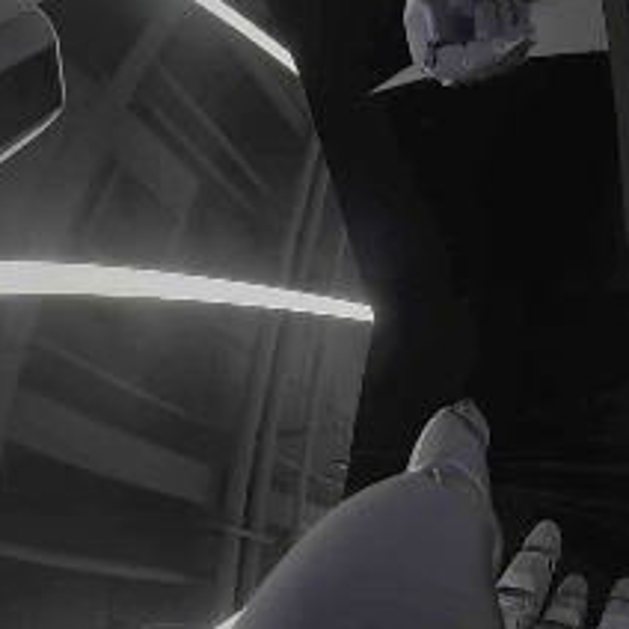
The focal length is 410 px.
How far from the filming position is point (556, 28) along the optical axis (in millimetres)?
911

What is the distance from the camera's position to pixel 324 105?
4.911ft

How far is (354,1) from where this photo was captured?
1194mm

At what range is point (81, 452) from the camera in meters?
1.923

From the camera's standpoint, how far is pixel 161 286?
5.735 ft

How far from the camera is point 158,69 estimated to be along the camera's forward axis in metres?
2.760
